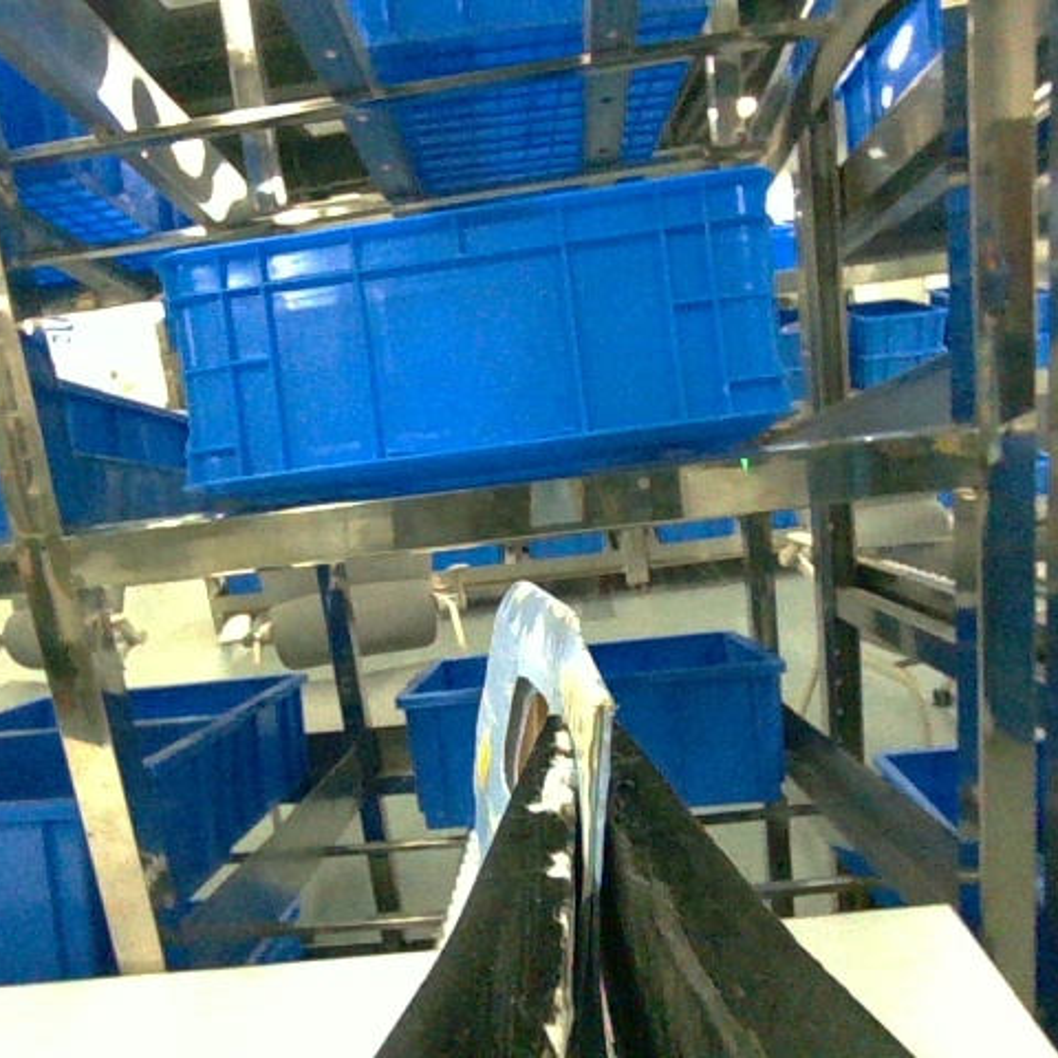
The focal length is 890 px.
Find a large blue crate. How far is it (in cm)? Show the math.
Pixel: (571, 331)
Edges: (187, 387), (772, 304)
Size in pixels = √((772 − 187)² + (387 − 304)²) = 591 px
Actual size ≈ 38.6 cm
Distance = focal length × actual size ÷ size in pixels = 890 × 38.6 ÷ 591 = 58.1 cm
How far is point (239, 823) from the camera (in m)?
1.074
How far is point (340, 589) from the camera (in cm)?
132.3
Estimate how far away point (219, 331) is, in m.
0.585
